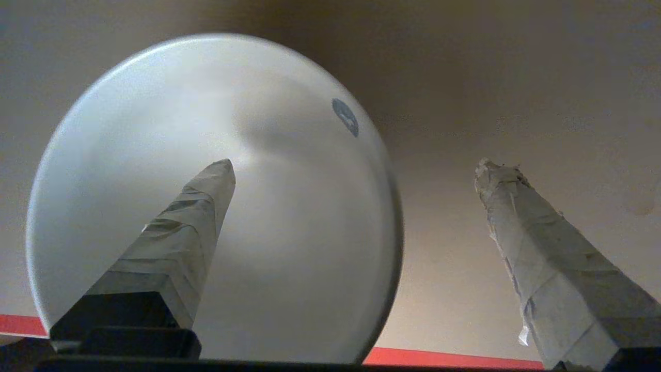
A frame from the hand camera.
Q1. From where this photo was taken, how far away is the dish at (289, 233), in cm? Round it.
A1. 14 cm

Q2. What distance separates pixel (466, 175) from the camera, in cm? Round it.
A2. 15 cm

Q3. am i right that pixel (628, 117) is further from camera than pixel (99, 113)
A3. Yes

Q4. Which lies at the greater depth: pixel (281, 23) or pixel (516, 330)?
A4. Pixel (281, 23)

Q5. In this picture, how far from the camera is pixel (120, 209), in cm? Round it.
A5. 12 cm

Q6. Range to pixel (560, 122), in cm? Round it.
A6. 14 cm

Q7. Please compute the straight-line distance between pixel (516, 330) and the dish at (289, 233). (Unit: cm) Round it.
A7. 10 cm

